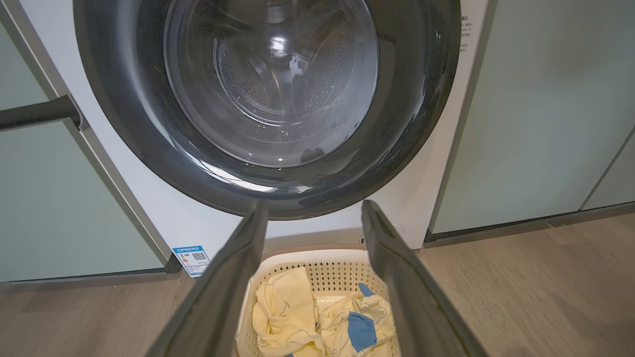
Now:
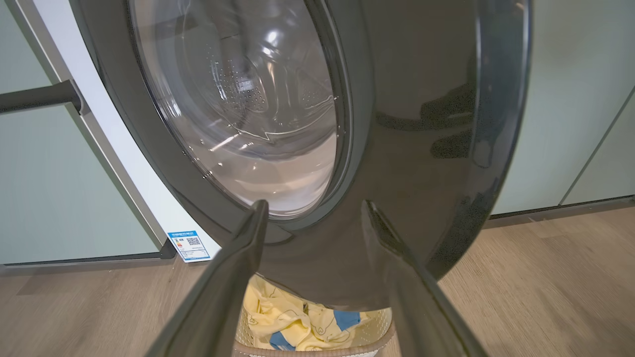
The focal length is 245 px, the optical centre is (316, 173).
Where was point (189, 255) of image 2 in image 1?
[195, 270]
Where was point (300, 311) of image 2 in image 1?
[312, 331]
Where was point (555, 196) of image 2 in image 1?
[575, 202]
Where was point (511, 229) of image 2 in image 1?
[529, 236]
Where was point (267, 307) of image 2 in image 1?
[277, 327]
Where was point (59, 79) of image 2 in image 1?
[57, 94]
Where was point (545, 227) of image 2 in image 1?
[564, 233]
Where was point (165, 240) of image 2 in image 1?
[170, 255]
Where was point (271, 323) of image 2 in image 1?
[281, 344]
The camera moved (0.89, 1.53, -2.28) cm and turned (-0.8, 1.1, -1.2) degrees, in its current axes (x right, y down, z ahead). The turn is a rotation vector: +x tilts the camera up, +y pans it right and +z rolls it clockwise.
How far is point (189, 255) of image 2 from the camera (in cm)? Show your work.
Match in image 1: (195, 270)
Lens distortion: small
With the camera's turn undone = (195, 270) rotated by (0.8, -1.1, 1.2) degrees = (188, 264)
Shift in y = 264 - 255 = 9 px, too small to triangulate
Depth by eye ≈ 60.9 cm
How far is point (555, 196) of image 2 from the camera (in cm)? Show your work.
Match in image 1: (575, 202)
Lens distortion: too large to triangulate
Depth by eye ≈ 60.7 cm
